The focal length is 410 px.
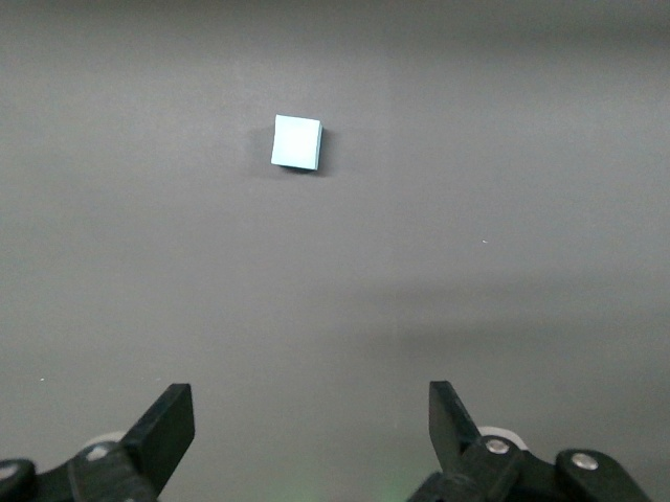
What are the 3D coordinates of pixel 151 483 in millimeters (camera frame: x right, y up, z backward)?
(-56, -69, -121)

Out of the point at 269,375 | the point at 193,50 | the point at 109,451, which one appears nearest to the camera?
the point at 109,451

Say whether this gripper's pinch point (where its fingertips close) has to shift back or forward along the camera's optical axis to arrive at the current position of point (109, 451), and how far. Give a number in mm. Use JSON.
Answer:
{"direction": "back", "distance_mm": 56}

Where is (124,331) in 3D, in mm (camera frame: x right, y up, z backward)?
(-335, -118, -631)

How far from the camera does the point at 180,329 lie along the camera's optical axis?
0.630 meters

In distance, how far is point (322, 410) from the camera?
651 mm

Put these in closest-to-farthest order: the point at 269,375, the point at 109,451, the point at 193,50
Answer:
the point at 109,451 < the point at 193,50 < the point at 269,375

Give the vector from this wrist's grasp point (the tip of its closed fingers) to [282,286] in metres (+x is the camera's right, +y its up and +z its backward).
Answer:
(-0.075, 0.016, -0.453)

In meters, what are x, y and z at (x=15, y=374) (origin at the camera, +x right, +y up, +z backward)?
(-0.517, -0.191, -0.644)

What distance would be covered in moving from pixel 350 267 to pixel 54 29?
1.731 ft

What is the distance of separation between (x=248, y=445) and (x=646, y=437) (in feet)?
2.132

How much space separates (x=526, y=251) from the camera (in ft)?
1.987

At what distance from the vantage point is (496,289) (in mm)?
616

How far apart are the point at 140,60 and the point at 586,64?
62.2cm

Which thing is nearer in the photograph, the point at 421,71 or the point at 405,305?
the point at 421,71

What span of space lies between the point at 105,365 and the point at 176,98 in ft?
1.404

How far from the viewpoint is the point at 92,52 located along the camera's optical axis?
56.1 cm

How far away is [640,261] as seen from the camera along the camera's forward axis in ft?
1.993

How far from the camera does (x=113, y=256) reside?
610mm

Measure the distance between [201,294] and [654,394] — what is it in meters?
0.735

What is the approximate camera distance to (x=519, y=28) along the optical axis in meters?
0.553

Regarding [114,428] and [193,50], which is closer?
[193,50]

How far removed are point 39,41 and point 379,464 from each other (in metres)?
0.812

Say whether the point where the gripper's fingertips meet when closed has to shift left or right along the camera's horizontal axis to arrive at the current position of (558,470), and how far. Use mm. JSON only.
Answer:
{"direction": "right", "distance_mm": 64}

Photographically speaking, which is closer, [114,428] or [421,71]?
[421,71]

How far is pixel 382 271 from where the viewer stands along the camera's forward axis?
0.612 metres

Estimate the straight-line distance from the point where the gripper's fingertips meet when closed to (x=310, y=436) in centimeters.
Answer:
54.8
